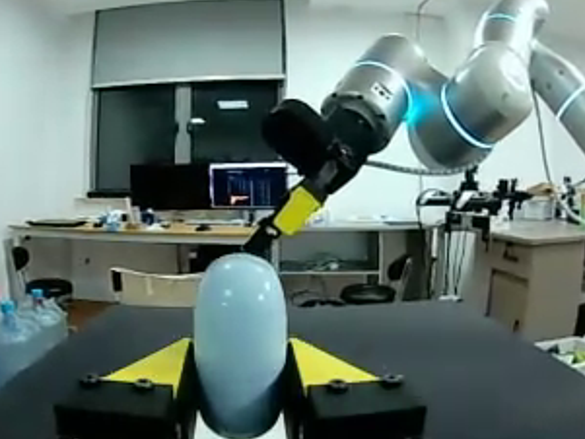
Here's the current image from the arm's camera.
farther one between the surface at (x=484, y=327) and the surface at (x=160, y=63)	The surface at (x=160, y=63).
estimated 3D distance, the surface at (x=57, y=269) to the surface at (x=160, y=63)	6.0 feet.
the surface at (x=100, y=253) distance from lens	9.3 feet.
